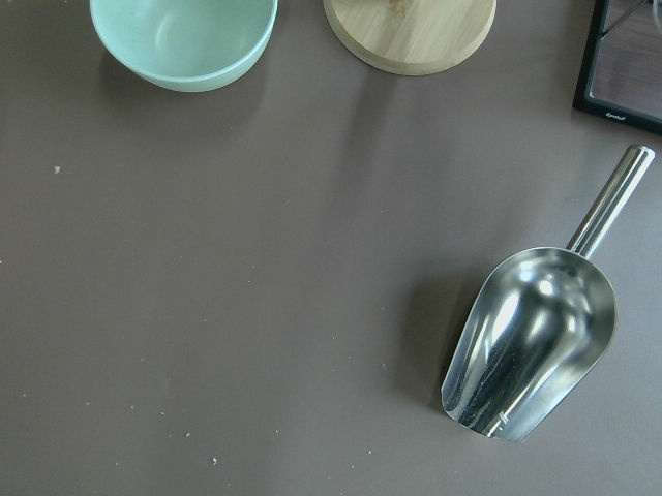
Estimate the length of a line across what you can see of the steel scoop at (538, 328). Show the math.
True size ≈ 23.3 cm
Edge pixels: (485, 435), (629, 148)
Apparent size = √((629 - 485)² + (435 - 148)²) = 321 px
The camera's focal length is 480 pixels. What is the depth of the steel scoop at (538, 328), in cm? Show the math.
Distance from the camera = focal length · true size / apparent size = 480 · 23.3 / 321 = 34.8 cm
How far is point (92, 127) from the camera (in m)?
0.39
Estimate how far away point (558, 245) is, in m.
0.39
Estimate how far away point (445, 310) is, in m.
0.37
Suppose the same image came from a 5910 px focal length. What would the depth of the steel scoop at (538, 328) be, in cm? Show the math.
Distance from the camera = focal length · true size / apparent size = 5910 · 23.3 / 321 = 429.0 cm
